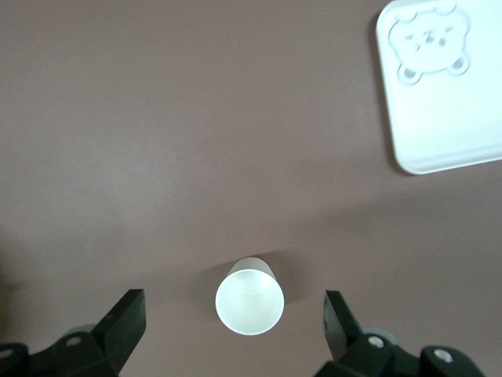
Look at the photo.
[request] How deep is the cup relative to the fingertips, in the gripper's pointing direction? Answer in centimetres. Tell me briefly.
[reply] 24.4 centimeters more.
[request] Hey, is the hand aimed at the cup to within about 5 centimeters? True or false?
[reply] False
